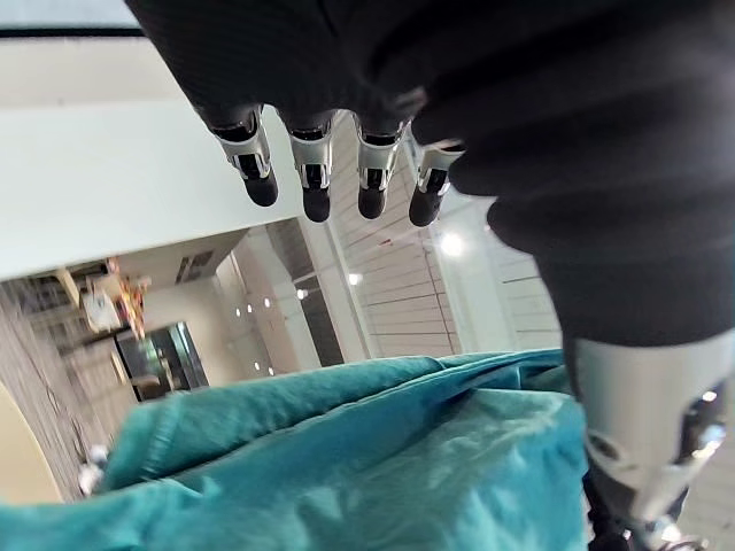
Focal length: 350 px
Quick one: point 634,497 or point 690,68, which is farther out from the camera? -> Point 634,497
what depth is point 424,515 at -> 20.2 cm
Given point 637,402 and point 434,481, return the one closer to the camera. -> Point 637,402
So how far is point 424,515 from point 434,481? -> 2.5 cm
